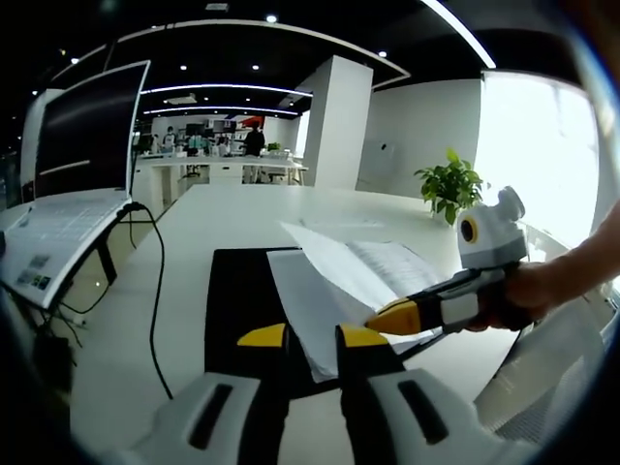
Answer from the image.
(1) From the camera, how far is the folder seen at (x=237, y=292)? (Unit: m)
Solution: Its depth is about 0.293 m.
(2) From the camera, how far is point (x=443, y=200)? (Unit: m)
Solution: Its depth is about 0.797 m.
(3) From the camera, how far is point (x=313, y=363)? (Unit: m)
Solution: Its depth is about 0.196 m.
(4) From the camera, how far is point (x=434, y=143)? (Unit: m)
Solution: Its depth is about 2.377 m.
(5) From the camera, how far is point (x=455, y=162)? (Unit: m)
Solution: Its depth is about 0.791 m.
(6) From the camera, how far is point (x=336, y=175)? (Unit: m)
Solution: Its depth is about 3.018 m.
